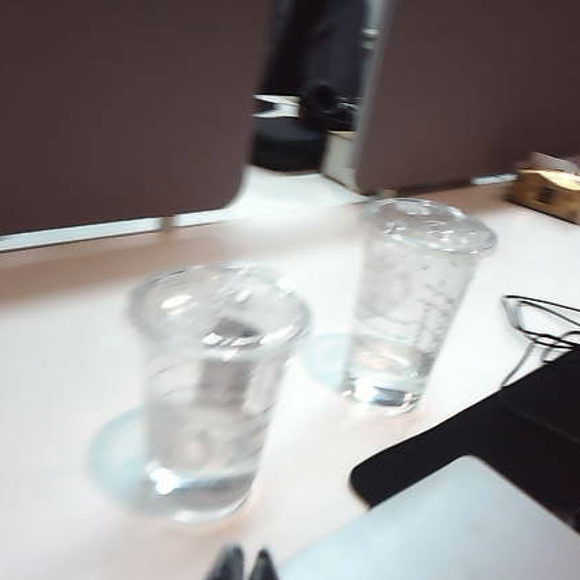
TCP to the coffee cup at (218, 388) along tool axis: 7.4 inches.
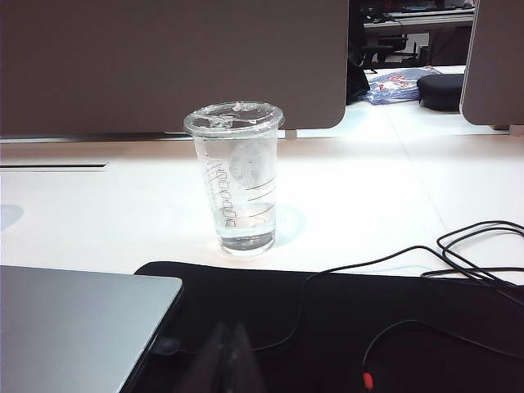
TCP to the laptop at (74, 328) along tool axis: 5.1 inches.
